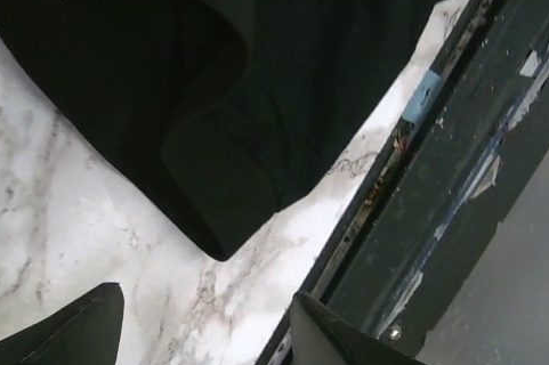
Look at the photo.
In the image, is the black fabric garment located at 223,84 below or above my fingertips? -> Above.
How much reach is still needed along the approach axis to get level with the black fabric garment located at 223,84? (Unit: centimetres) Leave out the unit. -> 7.1
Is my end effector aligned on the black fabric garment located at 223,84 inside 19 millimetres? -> Nope.
